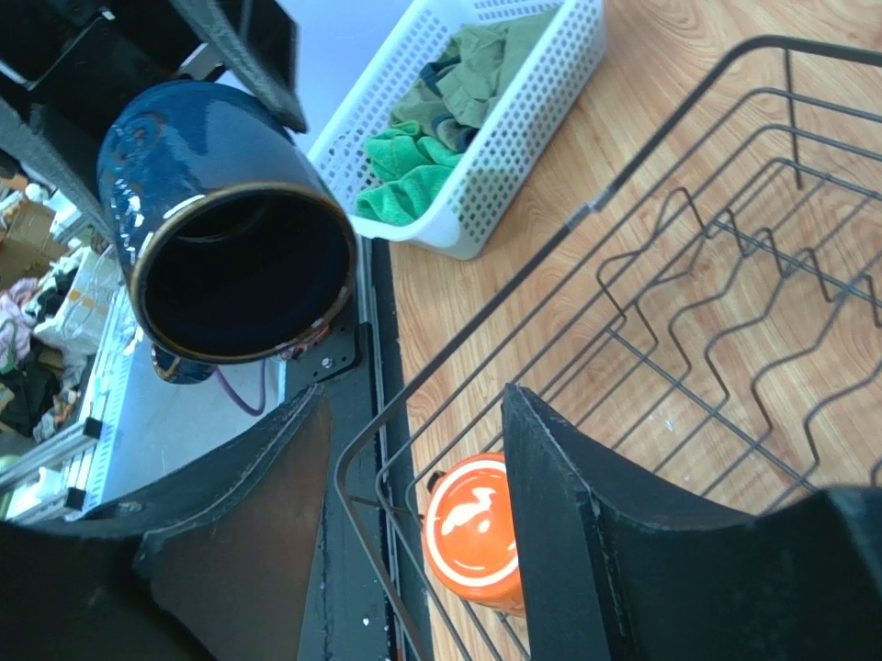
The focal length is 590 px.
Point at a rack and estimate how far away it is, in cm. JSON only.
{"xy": [751, 319], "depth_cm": 40.4}
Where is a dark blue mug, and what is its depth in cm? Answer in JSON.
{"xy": [229, 230], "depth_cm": 18.8}
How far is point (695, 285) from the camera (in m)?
0.44
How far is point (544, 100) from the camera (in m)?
0.55
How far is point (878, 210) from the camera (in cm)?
38.9
